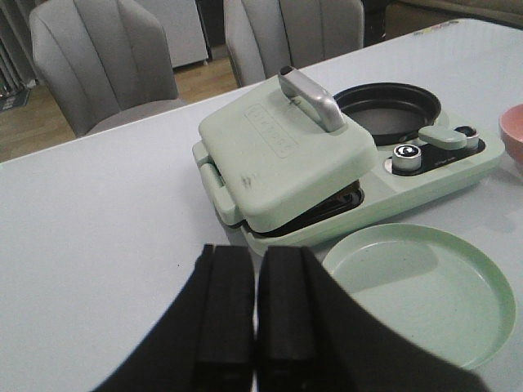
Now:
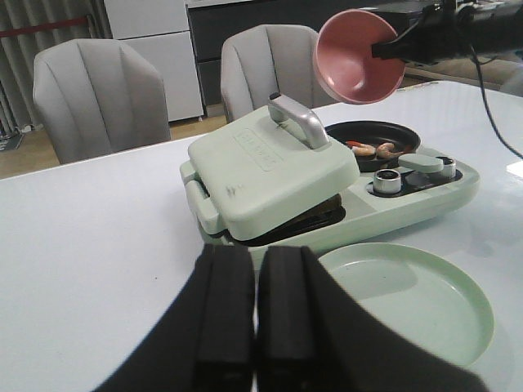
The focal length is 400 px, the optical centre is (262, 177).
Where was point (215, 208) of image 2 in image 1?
[231, 199]
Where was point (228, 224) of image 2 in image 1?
[246, 217]
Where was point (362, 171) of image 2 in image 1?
[380, 145]
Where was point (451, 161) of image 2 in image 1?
[474, 131]
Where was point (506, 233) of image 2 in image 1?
out of view
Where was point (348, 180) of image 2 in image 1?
[367, 166]
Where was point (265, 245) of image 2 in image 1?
[283, 235]
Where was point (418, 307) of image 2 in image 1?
[439, 292]
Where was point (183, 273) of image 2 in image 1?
hidden
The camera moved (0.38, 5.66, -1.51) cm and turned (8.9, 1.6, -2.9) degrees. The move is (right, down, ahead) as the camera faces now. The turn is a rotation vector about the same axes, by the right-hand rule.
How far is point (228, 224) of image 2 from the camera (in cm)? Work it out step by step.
Match in image 1: (246, 217)
Lens distortion: small
With the camera's turn undone = (246, 217) rotated by (-8.9, -1.6, 2.9) degrees = (230, 280)
Shift in y = 280 - 224 = 56 px
Pixels from centre = 280 - 177 = 103 px
Depth = (focal length * move down - pixels from centre * move ahead) / shift = (400 * 5.66 - 103 * (-1.51)) / 56 = (2264 - (-155.53)) / 56 = 2419.53 / 56 = 43.2 cm
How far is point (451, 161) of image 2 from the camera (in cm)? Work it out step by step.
Match in image 1: (474, 131)
Lens distortion: small
With the camera's turn undone = (474, 131) rotated by (-8.9, -1.6, 2.9) degrees = (460, 204)
Shift in y = 204 - 161 = 43 px
Pixels from centre = 204 - 177 = 27 px
Depth = (focal length * move down - pixels from centre * move ahead) / shift = (400 * 5.66 - 27 * (-1.51)) / 43 = (2264 - (-40.77)) / 43 = 2304.77 / 43 = 53.6 cm
